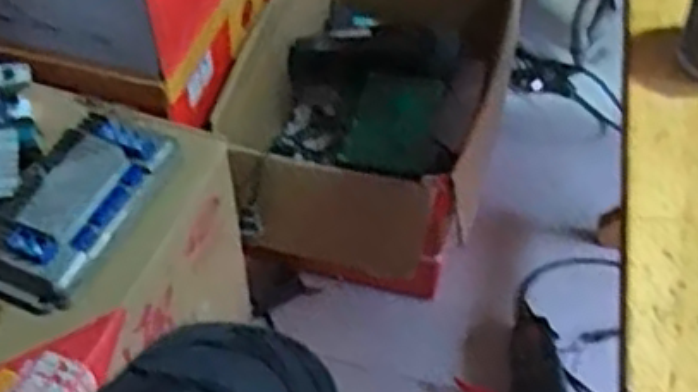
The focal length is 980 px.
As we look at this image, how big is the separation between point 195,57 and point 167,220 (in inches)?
8.79

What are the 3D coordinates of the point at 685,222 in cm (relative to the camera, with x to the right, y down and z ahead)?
(15.3, 1.2, 44.4)

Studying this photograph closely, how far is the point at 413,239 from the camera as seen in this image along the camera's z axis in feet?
3.127

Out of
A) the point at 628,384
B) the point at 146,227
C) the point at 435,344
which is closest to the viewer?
the point at 628,384

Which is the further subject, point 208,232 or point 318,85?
point 318,85

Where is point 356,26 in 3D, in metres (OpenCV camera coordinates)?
(0.009, -0.194, 1.127)

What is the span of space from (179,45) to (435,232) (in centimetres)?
30.6

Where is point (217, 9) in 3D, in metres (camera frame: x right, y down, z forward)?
(-0.131, -0.186, 0.984)

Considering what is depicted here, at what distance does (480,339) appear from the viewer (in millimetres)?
1051

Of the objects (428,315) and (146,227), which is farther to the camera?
(428,315)

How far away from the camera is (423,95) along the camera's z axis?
3.702ft

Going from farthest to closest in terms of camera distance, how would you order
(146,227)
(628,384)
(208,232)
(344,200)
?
(344,200)
(208,232)
(146,227)
(628,384)

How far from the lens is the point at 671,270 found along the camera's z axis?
427 millimetres

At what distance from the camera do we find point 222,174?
83.2 cm

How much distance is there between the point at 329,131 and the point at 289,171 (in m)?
0.232

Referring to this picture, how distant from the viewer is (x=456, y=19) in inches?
46.18

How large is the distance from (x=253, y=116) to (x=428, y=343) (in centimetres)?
31.9

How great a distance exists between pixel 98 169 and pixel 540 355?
17.97 inches

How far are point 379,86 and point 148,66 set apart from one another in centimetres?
32.0

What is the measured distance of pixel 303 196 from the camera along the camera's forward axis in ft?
3.085

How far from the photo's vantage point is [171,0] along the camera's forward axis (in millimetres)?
871

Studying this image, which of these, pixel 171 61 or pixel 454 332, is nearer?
pixel 171 61

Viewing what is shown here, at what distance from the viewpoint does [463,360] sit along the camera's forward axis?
1.052m
